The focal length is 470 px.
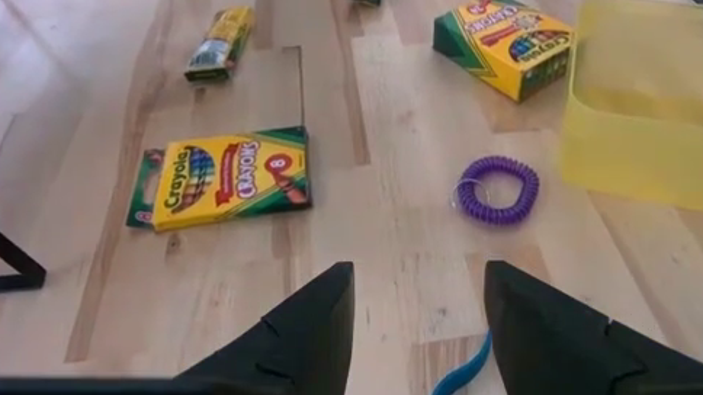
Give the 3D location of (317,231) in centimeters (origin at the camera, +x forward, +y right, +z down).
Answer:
(29.0, -2.0, 2.1)

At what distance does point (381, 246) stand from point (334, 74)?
0.568 ft

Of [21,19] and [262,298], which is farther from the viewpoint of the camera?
[21,19]

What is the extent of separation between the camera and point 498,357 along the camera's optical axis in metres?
0.10

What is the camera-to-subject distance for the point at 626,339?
0.218 feet

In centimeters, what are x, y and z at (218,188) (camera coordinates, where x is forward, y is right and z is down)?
(30.6, -8.4, -0.6)

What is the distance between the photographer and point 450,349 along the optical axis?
235 mm

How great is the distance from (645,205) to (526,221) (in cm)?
7.5

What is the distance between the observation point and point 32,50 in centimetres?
45.7

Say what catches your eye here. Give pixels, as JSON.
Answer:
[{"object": "blue rubber band", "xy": [445, 391]}]

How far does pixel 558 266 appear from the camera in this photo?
25.7cm

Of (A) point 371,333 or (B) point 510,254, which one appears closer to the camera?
(A) point 371,333

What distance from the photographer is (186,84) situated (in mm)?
400

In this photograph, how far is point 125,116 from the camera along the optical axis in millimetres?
379

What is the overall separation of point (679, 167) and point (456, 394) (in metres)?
0.17

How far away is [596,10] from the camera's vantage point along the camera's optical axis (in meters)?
0.31

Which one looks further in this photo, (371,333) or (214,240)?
(214,240)

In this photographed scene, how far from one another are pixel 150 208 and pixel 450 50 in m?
0.26
